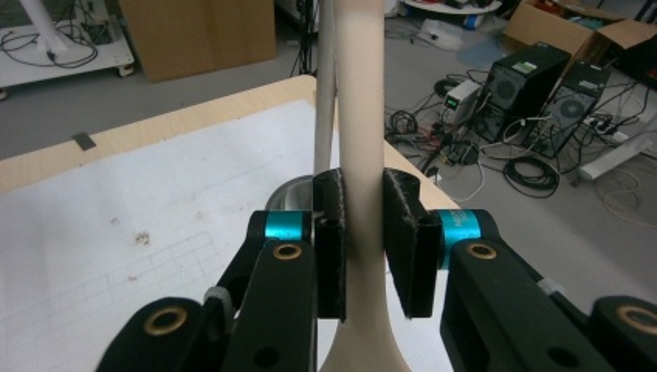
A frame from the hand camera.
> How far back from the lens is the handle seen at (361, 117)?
9.4 cm.
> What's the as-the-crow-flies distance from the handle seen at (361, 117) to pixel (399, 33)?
266.9 cm.
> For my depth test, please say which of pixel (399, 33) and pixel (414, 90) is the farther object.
Pixel (399, 33).
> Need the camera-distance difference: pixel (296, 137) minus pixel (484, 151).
-103.7 cm.
